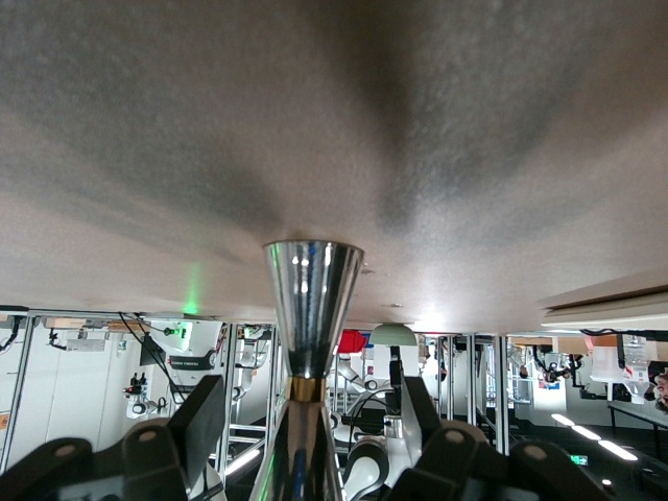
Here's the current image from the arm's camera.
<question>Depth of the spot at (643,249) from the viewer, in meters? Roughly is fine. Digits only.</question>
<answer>0.14</answer>
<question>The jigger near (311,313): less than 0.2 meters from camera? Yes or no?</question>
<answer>Yes</answer>
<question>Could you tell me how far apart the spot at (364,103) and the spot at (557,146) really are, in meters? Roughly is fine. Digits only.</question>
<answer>0.04</answer>
